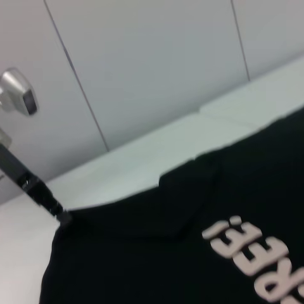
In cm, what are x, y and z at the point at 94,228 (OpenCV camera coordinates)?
(-8.0, 10.7, 54.3)

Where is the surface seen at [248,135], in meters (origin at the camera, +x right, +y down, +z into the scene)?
(0.167, -0.028, 0.661)

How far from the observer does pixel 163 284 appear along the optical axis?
1.313 ft

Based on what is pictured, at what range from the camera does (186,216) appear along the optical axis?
0.50 m

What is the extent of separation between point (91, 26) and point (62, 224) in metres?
0.43

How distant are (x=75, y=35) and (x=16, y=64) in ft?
0.42

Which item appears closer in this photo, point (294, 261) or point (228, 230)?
point (294, 261)

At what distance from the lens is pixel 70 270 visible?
475 mm

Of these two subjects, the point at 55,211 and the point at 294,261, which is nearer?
the point at 294,261

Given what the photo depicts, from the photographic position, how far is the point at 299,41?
98.0 cm

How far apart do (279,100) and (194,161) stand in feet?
0.85

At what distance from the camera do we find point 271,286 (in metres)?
0.35

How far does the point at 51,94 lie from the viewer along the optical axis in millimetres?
808

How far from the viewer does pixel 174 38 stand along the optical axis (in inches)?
33.93

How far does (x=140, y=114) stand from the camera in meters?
0.89

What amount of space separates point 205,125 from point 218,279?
442mm

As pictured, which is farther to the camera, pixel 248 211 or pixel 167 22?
pixel 167 22
